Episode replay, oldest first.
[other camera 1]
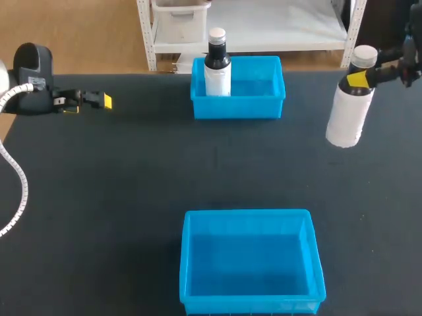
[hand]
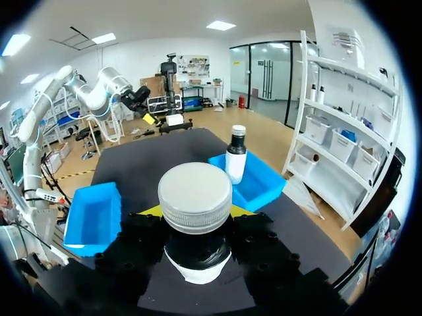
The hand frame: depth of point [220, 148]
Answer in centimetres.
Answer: 69 centimeters
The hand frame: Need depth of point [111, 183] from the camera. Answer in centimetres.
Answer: 36 centimeters
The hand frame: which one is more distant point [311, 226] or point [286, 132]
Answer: point [286, 132]
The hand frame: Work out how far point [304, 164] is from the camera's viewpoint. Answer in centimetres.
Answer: 125 centimeters
